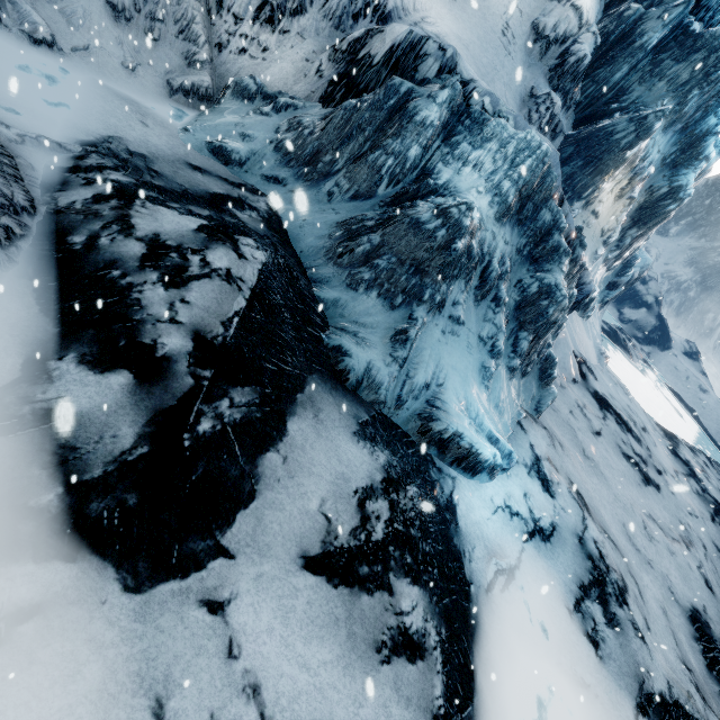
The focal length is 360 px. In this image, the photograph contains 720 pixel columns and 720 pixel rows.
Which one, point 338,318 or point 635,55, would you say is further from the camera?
point 635,55

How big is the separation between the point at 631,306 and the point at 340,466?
5632cm

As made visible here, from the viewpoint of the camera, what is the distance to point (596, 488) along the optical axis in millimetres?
11836

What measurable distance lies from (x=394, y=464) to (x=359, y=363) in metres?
1.99

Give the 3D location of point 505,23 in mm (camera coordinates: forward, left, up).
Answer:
(16266, -6582, 15224)

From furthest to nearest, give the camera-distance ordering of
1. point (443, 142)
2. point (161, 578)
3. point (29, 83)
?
point (443, 142) > point (29, 83) > point (161, 578)

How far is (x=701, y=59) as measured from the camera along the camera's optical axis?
18.6 m

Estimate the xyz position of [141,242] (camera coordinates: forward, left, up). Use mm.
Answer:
(5359, 3257, 1750)

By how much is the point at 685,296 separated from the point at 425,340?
95381 mm

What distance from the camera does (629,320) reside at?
154 ft

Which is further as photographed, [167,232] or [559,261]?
[559,261]

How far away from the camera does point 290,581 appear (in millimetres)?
4297

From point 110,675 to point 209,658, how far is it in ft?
2.74

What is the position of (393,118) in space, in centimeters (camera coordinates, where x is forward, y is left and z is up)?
(912, -84, 611)

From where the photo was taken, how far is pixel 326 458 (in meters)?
5.40

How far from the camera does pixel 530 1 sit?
1722 centimetres

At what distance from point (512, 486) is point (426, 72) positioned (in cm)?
1089

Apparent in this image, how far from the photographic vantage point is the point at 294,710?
367 centimetres

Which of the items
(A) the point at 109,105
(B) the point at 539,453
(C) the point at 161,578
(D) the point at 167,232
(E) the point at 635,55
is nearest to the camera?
(C) the point at 161,578

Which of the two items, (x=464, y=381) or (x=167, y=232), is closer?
(x=167, y=232)

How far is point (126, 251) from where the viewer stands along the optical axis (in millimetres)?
5203

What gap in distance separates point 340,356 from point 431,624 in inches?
174

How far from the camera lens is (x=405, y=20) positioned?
12.6 m
